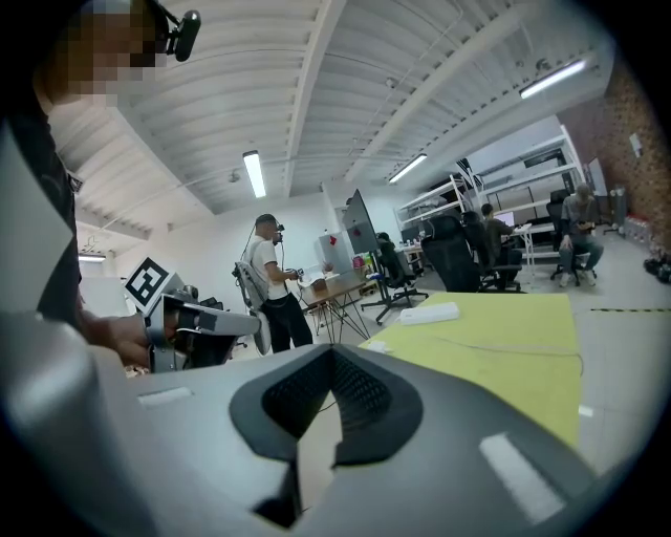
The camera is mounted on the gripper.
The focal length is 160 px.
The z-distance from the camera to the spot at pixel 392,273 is 224 centimeters.
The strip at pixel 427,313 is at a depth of 53 centimeters.
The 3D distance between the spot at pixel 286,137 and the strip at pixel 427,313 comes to 261 centimeters.
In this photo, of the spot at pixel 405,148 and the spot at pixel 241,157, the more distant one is the spot at pixel 405,148.
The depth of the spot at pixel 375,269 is 241 centimeters.
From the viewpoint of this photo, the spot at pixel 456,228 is 104 centimeters away.
